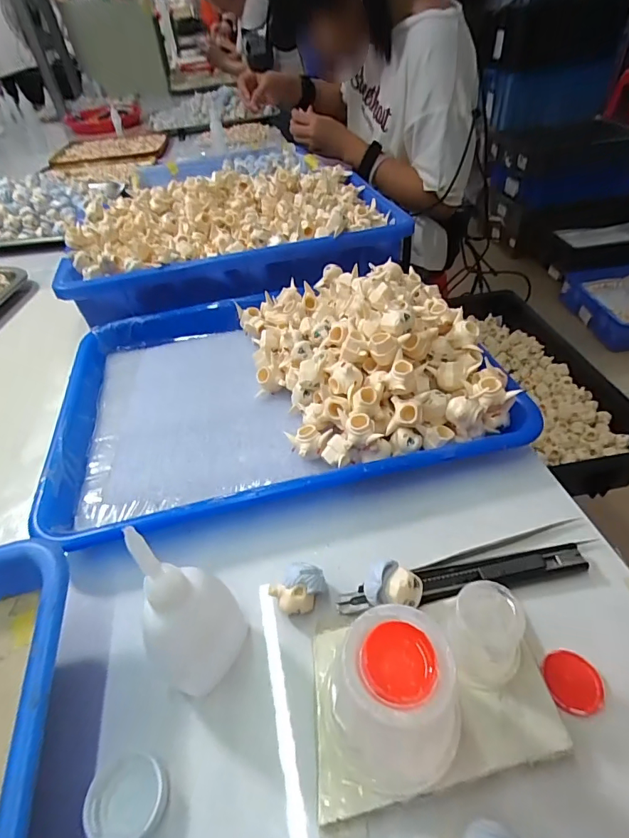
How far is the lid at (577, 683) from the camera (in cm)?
20.0
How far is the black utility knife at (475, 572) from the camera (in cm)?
23.6
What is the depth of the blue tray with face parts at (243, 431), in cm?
34.0
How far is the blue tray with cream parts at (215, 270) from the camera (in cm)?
51.8
